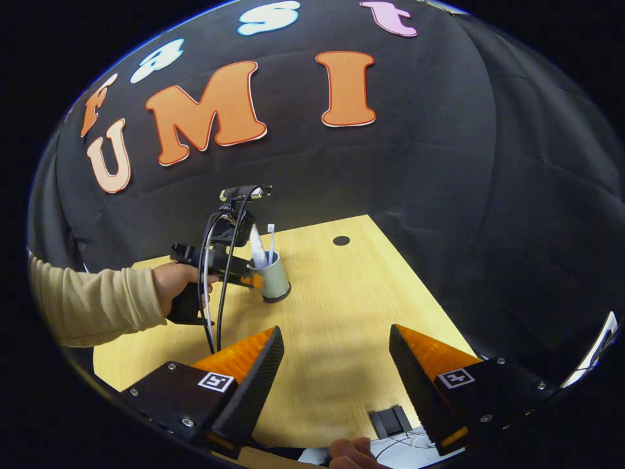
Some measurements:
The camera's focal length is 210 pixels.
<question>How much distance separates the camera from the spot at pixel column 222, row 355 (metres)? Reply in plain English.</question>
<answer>The range from the camera to the spot at pixel column 222, row 355 is 0.102 m.</answer>
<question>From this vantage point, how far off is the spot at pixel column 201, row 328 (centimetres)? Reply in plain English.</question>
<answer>The spot at pixel column 201, row 328 appears at a camera distance of 42.4 cm.</answer>
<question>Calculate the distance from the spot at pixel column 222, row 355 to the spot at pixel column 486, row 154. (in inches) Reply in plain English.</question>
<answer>The 3D distance between the spot at pixel column 222, row 355 and the spot at pixel column 486, row 154 comes to 34.5 in.</answer>
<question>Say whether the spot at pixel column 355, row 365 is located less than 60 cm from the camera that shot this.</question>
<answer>yes</answer>
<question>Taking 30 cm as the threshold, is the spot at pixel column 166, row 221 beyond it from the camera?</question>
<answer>yes</answer>
